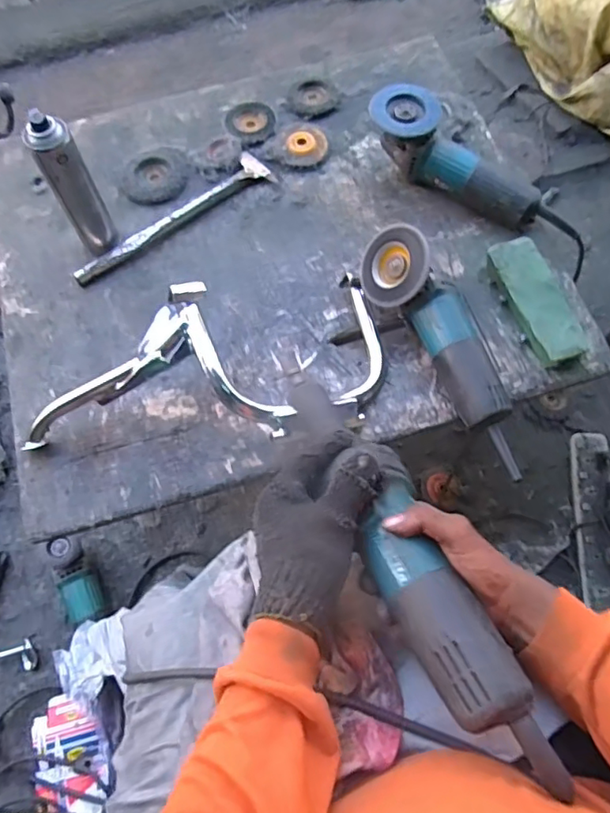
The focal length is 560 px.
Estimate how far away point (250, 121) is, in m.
0.873
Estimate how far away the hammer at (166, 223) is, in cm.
81.5
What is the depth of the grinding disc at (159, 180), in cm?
84.1
